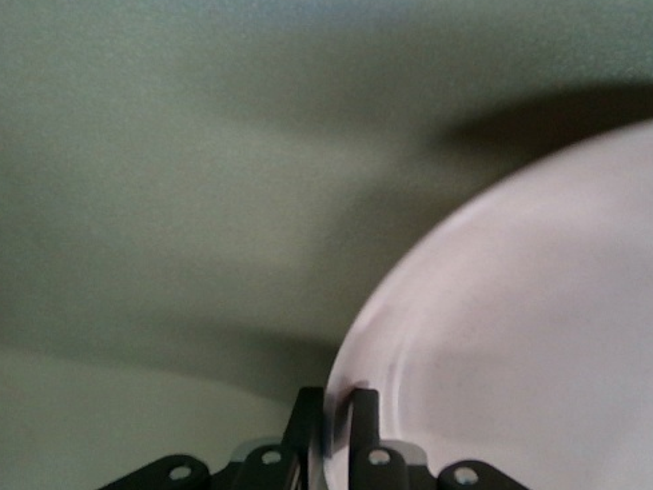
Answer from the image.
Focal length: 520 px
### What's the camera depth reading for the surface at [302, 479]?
~12.9 cm

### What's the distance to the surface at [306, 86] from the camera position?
~12.9 cm

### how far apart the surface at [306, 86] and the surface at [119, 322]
~9.7 cm

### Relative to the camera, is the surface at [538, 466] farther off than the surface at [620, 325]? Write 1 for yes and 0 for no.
1

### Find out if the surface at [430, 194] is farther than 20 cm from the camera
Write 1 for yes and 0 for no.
0

